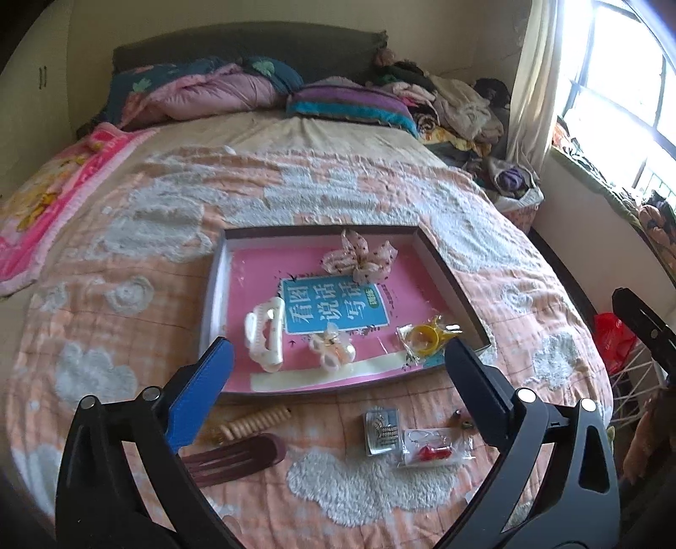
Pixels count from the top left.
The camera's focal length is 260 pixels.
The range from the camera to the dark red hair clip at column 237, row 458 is 168 mm.
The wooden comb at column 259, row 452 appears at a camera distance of 173 mm.
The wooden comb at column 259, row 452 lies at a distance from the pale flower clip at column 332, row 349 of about 121 mm.
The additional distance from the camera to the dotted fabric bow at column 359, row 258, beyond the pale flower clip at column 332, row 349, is 104 mm.
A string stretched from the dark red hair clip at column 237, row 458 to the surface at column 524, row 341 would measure 392 mm.
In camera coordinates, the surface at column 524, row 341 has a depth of 303 mm.
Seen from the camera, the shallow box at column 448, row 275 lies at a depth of 335 mm.
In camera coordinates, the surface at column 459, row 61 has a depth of 1484 mm.
